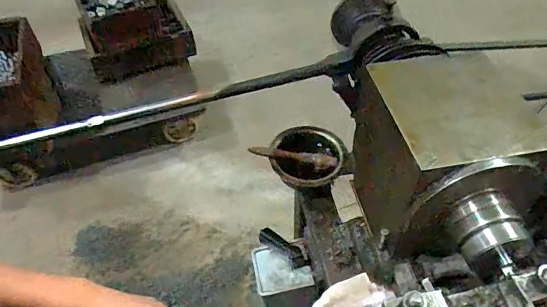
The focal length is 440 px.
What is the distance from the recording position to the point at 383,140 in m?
0.64

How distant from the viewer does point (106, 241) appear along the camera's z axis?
1.59 m

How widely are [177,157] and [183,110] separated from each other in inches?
8.13

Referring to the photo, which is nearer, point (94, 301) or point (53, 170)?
point (94, 301)

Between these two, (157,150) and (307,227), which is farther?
(157,150)

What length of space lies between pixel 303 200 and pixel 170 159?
1131 mm

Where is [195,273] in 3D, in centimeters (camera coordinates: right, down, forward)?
(-26.3, 40.5, 148.3)

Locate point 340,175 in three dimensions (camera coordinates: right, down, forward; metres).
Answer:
(0.113, 0.037, 0.733)

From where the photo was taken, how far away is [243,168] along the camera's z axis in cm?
179.0

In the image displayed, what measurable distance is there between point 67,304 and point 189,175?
52.97 inches

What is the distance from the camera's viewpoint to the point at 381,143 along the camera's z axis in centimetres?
64.7

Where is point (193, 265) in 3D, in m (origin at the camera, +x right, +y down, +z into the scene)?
(-0.272, 0.384, 1.502)

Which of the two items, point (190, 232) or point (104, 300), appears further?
point (190, 232)

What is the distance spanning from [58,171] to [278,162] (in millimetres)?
1220

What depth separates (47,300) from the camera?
1.394 ft

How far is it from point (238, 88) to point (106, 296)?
342 mm

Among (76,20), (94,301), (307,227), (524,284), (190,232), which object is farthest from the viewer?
(190,232)

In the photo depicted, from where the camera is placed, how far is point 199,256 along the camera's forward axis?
1.52m

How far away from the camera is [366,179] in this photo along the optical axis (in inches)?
27.04

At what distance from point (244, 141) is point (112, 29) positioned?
0.88m

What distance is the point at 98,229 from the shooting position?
160.6 cm

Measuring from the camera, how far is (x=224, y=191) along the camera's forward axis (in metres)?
1.72

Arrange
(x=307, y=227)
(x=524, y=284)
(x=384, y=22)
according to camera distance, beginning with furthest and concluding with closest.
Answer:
1. (x=307, y=227)
2. (x=384, y=22)
3. (x=524, y=284)
